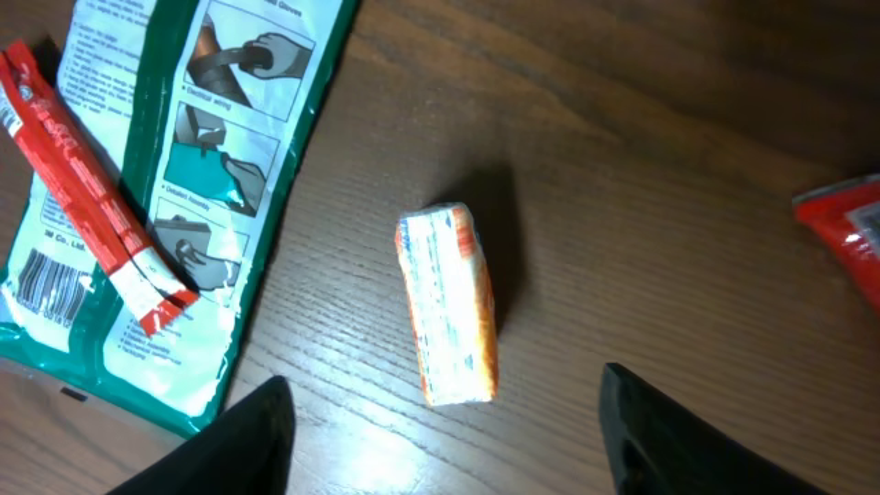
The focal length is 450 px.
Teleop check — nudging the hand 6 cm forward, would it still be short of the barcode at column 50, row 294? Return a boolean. True
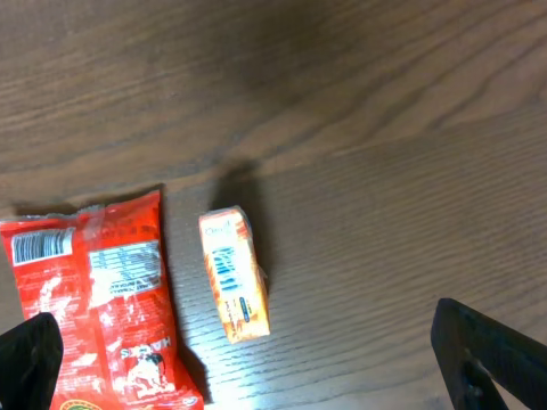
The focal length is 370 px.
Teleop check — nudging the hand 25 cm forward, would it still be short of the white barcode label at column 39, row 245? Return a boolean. False
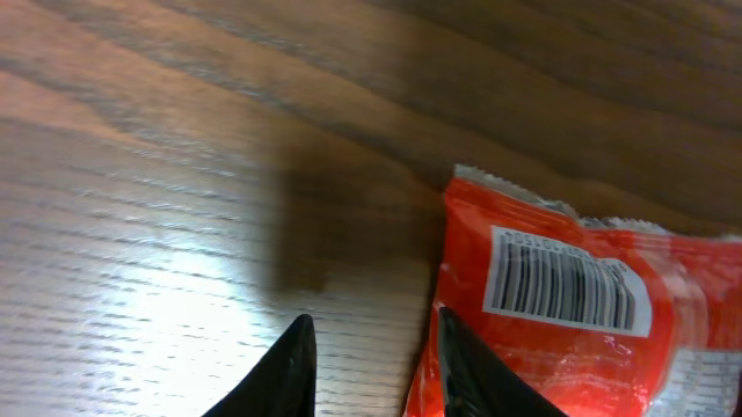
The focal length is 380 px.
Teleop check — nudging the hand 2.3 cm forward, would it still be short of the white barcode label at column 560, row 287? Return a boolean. False
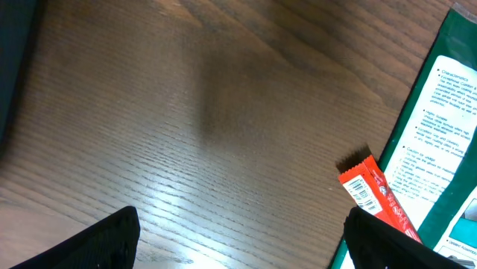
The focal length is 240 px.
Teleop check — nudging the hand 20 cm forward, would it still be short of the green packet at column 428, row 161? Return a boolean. False
